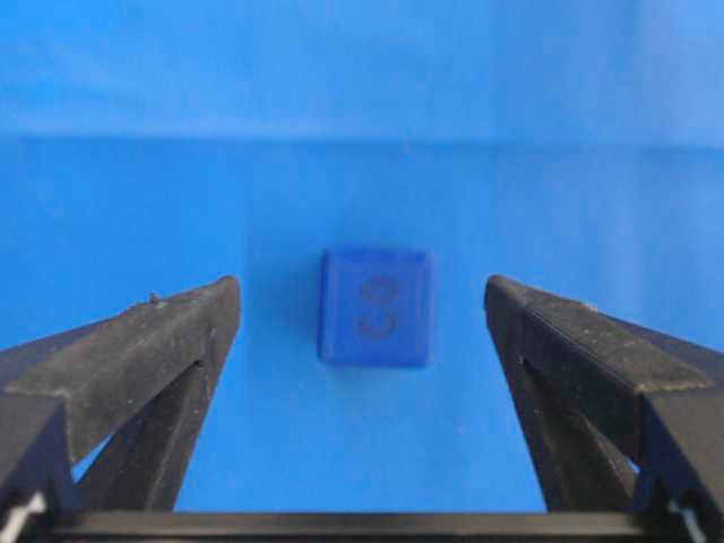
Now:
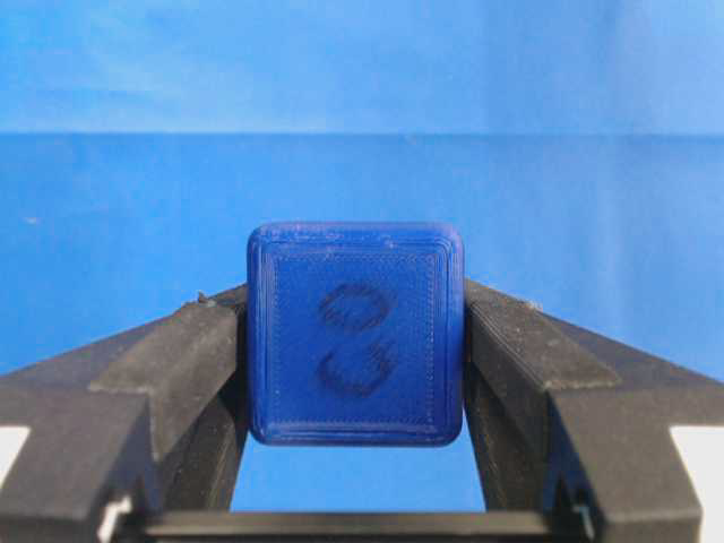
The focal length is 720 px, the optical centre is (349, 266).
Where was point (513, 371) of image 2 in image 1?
on the gripper
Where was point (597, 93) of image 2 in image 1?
[614, 99]
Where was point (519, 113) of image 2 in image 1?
[528, 121]
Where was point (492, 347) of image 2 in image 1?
on the gripper
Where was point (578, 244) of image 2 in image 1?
[591, 266]
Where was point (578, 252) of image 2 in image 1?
[590, 274]
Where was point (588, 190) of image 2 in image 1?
[602, 206]
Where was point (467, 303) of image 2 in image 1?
on the gripper
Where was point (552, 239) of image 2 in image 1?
[562, 259]
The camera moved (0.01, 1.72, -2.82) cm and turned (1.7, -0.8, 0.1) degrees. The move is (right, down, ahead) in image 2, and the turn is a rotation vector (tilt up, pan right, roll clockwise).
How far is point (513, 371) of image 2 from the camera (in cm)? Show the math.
Match in image 1: it moves with the camera, so can't triangulate
Depth by eye ≈ 10.9 cm
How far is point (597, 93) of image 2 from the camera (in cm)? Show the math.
Match in image 1: (614, 99)
Lens distortion: small
Corrected for the turn = (614, 99) rotated by (-1.7, 0.8, -0.1) degrees = (623, 120)
Parallax in y = 120 - 93 = 27 px
Pixels from centre = 120 - 266 = -146 px
Depth = (focal length · move down - pixels from centre · move ahead) / parallax = (720 · 1.72 - (-146) · (-2.82)) / 27 = (1238.4 - 411.72) / 27 = 826.68 / 27 = 30.6 cm
